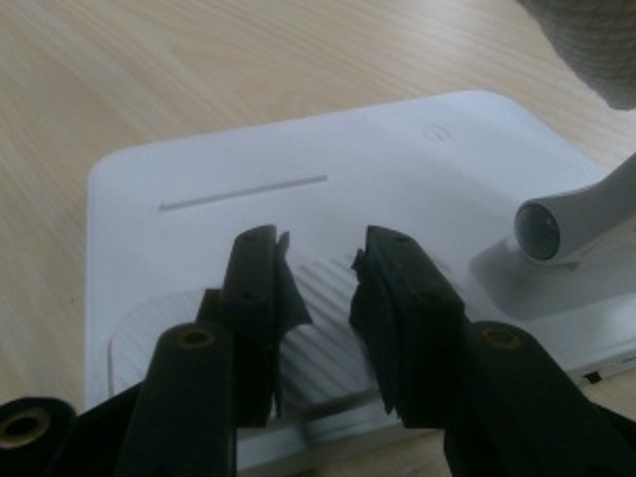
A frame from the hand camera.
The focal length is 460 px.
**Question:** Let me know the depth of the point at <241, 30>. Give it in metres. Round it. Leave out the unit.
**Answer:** 0.26

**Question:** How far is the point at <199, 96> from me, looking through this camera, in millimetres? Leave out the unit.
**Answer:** 214

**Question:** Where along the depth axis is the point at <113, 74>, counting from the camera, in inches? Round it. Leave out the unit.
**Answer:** 9

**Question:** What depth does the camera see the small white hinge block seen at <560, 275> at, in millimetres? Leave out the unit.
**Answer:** 120

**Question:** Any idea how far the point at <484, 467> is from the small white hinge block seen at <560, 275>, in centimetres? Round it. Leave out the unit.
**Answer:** 7

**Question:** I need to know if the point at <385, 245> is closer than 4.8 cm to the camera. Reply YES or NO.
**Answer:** NO

